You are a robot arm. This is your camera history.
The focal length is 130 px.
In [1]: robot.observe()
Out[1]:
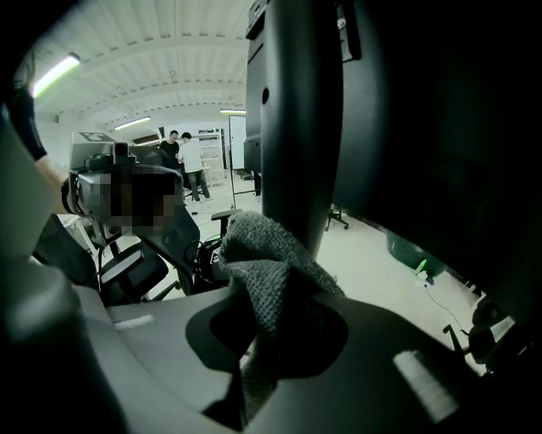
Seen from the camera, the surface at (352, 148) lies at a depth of 0.11 m.
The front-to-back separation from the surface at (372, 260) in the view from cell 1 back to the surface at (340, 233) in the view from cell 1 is 0.52 m.
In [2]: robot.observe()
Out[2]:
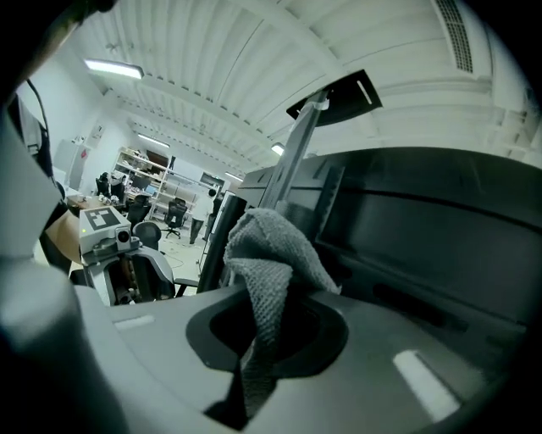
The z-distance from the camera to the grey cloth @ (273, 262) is 0.09 m.
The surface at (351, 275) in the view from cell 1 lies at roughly 1.23 m from the camera.
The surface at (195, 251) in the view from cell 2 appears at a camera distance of 2.91 m.
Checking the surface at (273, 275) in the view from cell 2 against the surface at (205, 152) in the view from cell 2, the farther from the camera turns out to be the surface at (205, 152) in the view from cell 2.
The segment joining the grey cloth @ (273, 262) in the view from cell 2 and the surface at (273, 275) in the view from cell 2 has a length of 0.01 m.
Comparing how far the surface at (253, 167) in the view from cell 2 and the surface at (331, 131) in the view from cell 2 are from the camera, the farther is the surface at (253, 167) in the view from cell 2.
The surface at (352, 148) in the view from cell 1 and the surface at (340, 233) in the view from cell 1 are 2.07 m apart.
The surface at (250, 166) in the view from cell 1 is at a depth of 0.40 m.
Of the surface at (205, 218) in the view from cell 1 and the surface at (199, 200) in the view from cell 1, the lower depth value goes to the surface at (205, 218) in the view from cell 1.
